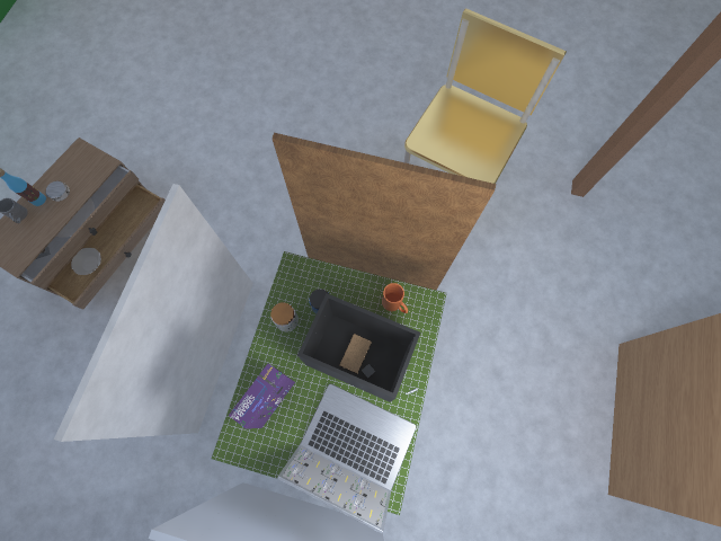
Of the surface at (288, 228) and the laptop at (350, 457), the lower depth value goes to the laptop at (350, 457).
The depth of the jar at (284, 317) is 1.39 meters.
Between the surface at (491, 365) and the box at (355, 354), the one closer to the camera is the box at (355, 354).
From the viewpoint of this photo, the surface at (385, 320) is 1.27 meters away.
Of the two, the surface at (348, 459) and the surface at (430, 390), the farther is the surface at (430, 390).
